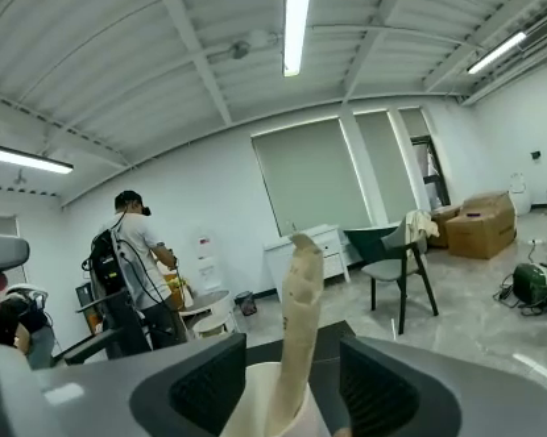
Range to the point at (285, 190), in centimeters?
The range from the camera to the point at (285, 190) is 296.0 cm.
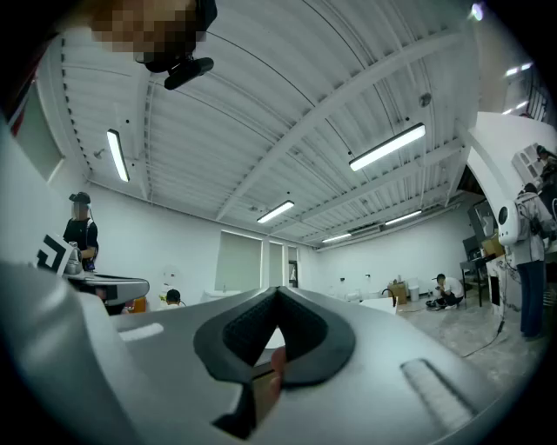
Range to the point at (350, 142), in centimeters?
The range from the camera to the point at (350, 142) is 154.1 cm.
